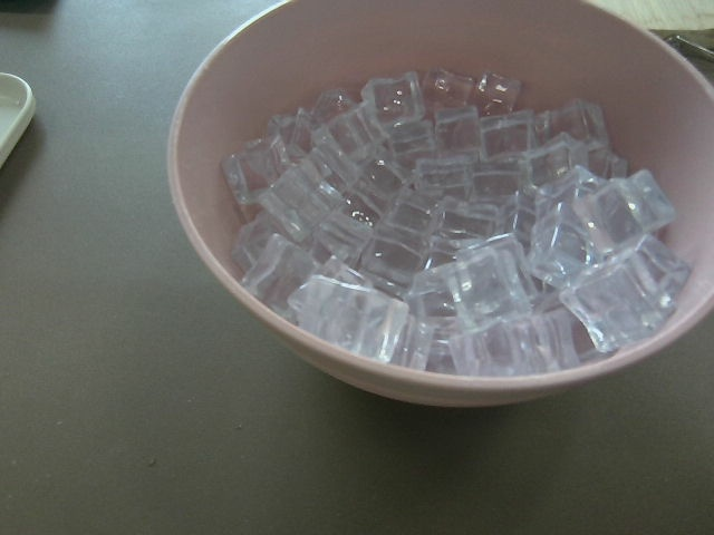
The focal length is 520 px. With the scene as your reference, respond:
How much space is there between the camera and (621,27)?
21.5 cm

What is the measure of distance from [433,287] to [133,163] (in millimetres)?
211

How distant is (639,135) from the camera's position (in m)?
0.22

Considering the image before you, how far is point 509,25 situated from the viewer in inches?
9.51

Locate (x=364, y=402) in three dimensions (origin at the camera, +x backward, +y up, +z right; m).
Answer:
(-0.226, -0.058, 0.003)

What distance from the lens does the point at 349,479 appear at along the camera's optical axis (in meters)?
0.21

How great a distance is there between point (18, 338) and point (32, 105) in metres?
0.16

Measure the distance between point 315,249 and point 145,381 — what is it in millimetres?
102

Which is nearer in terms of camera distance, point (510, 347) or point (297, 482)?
point (510, 347)

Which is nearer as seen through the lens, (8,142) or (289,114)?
(289,114)

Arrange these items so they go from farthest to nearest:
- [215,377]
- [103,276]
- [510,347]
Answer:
[103,276] → [215,377] → [510,347]

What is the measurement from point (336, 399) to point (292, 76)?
0.484ft

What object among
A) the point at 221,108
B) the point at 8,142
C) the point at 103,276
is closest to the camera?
the point at 221,108

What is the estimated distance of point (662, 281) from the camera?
0.17 metres

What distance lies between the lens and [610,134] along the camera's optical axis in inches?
9.16

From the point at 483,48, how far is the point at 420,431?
18.2cm

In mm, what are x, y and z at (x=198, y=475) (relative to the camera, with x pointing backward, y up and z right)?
(-210, -83, -65)

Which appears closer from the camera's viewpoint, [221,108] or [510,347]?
[510,347]

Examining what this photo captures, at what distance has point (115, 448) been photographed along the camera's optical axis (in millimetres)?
216

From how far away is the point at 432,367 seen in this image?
16.7 cm

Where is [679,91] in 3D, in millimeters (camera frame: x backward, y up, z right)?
(-201, 70, 125)

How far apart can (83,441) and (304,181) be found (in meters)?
0.14

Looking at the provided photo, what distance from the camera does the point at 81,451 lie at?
216 millimetres
